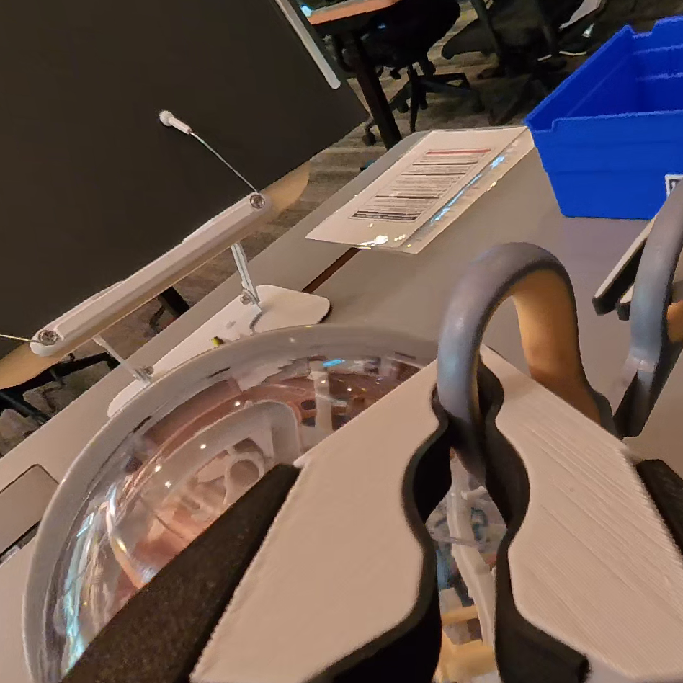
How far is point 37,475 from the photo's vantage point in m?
0.642

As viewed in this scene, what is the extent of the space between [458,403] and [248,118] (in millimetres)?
488

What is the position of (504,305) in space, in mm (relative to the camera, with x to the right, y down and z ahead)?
(147, -30, 500)

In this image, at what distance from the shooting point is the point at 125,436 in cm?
19.3

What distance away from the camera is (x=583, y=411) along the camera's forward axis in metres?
0.134

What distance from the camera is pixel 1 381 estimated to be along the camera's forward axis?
19.60 inches

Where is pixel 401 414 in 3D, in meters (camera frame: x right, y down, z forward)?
(0.012, 0.014, 0.107)

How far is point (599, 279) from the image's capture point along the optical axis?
47.0 centimetres

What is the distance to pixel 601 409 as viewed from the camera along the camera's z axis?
5.50 inches

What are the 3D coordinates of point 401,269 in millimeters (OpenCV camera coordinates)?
(72, -75, 638)

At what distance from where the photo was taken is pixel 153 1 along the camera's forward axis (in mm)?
532

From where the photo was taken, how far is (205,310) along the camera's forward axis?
77.0cm

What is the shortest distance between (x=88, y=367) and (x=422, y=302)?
2283 millimetres

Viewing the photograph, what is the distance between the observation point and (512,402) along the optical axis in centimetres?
10.6
